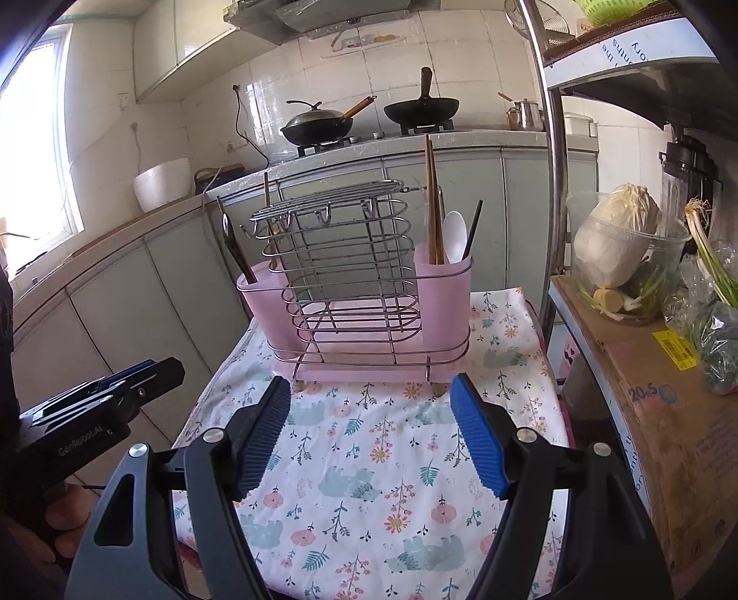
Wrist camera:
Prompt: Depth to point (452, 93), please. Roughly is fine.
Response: 42 inches

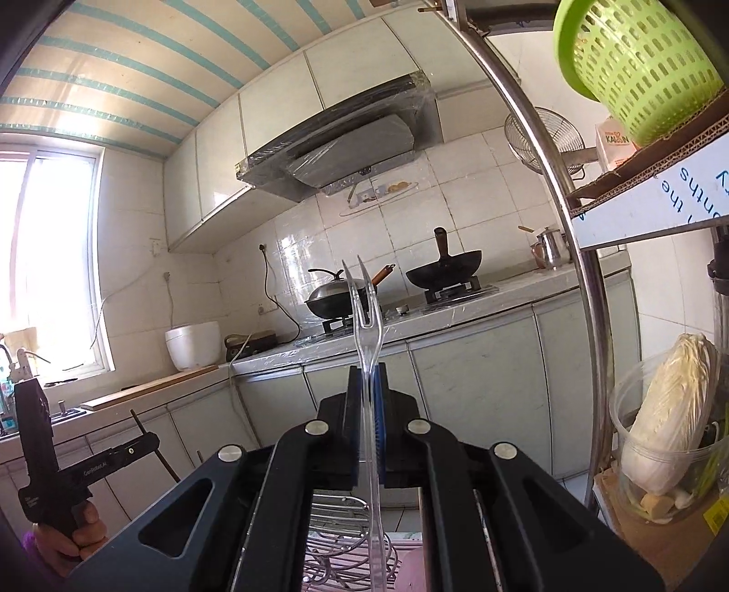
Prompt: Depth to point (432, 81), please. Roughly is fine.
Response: 34 inches

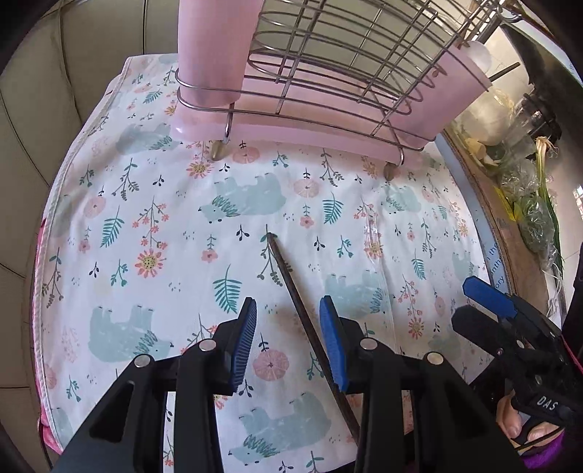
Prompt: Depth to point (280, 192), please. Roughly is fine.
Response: 7 inches

